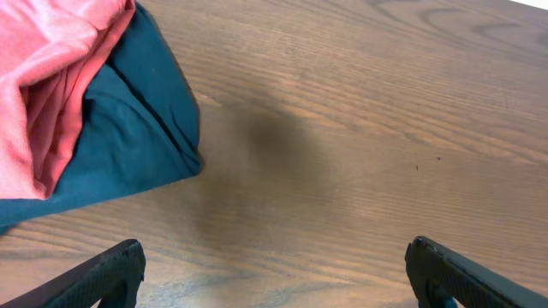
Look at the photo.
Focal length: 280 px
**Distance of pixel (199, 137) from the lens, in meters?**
It's 0.314 meters away.

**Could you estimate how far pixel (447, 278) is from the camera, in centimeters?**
The depth is 7.5 centimeters.

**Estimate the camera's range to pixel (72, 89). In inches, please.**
Pixel (72, 89) sits about 9.4 inches away.

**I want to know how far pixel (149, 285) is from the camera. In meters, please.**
It's 0.255 meters away.

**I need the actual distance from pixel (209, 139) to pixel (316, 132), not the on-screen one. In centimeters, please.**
Around 13.0 centimeters.

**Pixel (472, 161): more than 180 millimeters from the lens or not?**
Yep.

